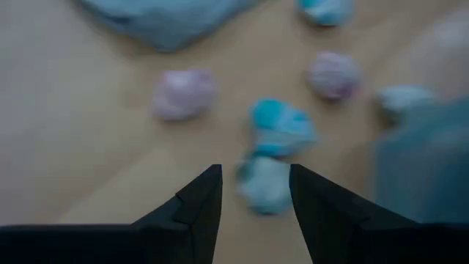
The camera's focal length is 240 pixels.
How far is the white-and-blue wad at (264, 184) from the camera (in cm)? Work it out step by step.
True size ≈ 4.5 cm
Edges: (264, 157), (264, 214)
Apparent size = 214 − 157 = 57 px
Distance from the camera = focal length × true size ÷ apparent size = 240 × 4.5 ÷ 57 = 18.9 cm
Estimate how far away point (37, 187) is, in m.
0.19
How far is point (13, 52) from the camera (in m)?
0.23
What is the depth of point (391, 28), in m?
0.30
